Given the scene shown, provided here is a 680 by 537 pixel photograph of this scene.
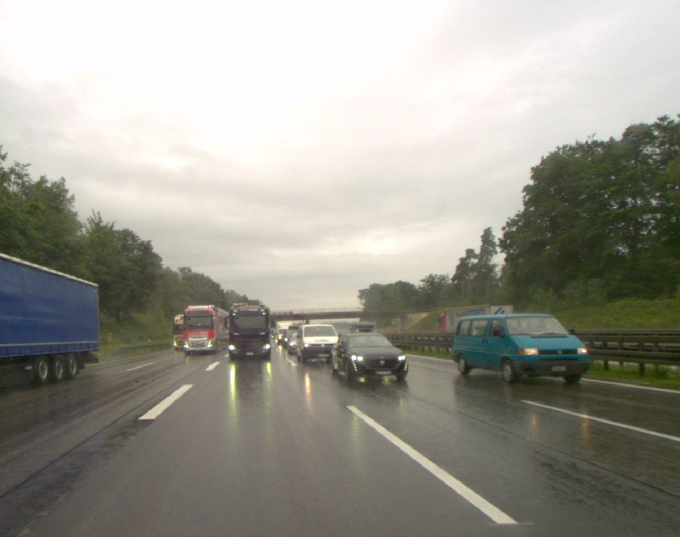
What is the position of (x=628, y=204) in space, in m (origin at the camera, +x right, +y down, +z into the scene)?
(35.54, -7.42, 72.52)

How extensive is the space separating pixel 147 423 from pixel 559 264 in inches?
3020

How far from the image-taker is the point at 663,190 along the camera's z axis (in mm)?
68561

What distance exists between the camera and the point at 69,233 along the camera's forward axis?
151 feet

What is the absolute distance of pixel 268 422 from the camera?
28.0 ft

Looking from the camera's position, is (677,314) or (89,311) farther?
(677,314)

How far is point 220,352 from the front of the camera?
121 ft

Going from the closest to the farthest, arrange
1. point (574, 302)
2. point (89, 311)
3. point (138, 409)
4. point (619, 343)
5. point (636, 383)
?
point (138, 409), point (636, 383), point (619, 343), point (89, 311), point (574, 302)

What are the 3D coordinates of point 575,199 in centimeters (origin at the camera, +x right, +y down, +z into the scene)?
(3399, -940, 8364)

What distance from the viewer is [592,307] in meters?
61.2

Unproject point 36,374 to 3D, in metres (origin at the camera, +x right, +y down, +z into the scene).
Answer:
(-9.55, 3.25, 13.34)

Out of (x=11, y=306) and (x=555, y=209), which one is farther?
(x=555, y=209)

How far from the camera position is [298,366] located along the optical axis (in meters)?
21.6

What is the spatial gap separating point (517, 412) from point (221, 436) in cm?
886

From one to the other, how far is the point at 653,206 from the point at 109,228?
65549 mm

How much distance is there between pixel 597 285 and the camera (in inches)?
2386

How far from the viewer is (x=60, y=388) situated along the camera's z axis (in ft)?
46.7

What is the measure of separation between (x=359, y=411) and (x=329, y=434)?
86.0 inches

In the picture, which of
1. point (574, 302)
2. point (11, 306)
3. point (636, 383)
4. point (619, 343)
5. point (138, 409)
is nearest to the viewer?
point (138, 409)

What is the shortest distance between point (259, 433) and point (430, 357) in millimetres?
19963

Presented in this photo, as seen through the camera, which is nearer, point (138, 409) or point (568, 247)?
point (138, 409)

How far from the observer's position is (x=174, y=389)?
13637 millimetres

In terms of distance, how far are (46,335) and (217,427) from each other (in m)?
9.58
